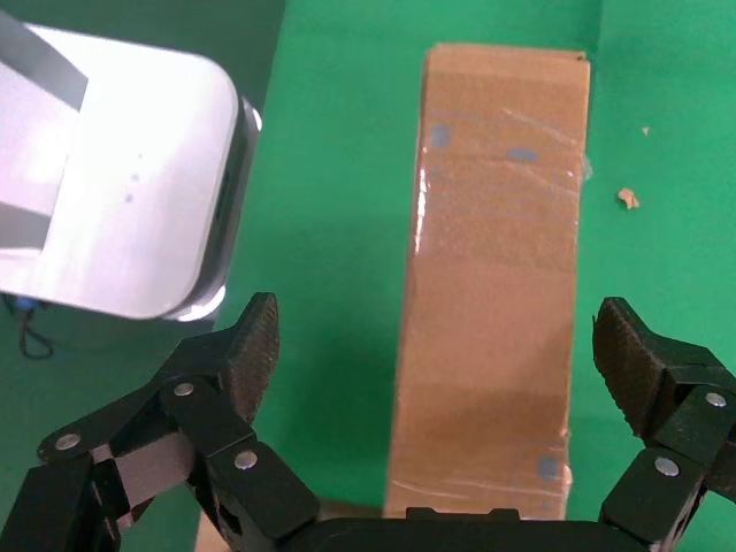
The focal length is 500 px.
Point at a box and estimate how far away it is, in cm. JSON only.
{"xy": [477, 460], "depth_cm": 14.0}
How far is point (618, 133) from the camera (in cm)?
40.5
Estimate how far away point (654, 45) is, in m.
0.410
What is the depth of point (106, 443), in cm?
8.9
